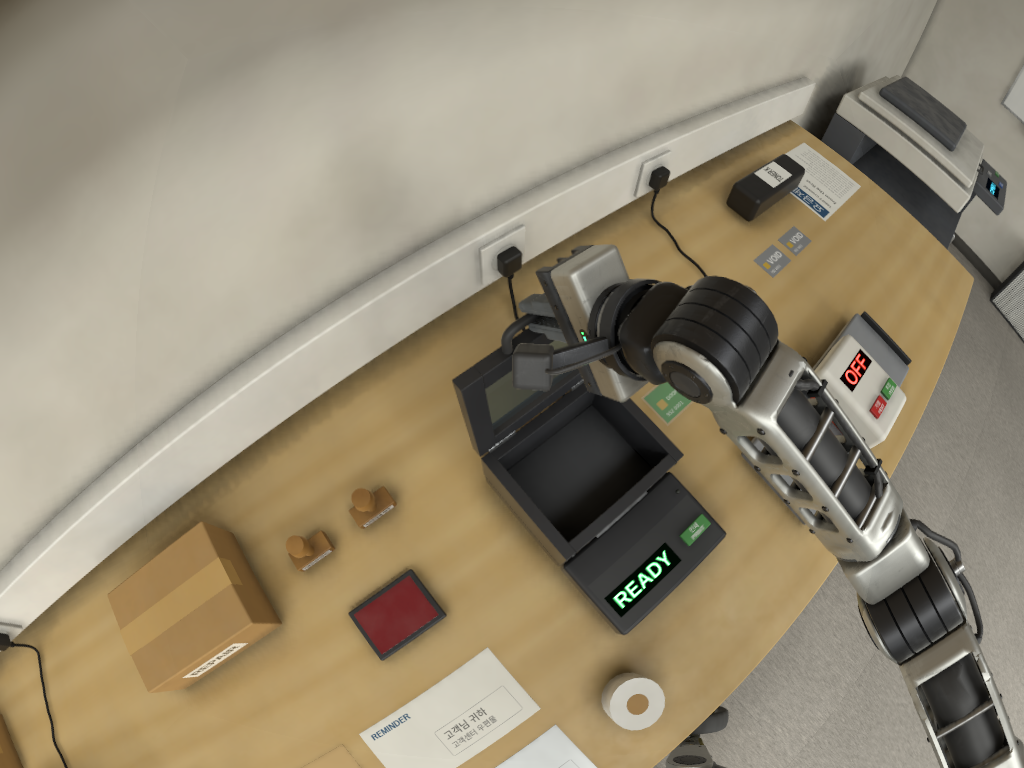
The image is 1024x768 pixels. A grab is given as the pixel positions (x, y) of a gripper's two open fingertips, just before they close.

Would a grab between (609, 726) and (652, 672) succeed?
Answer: Yes

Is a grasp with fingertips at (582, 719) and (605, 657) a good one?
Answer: No

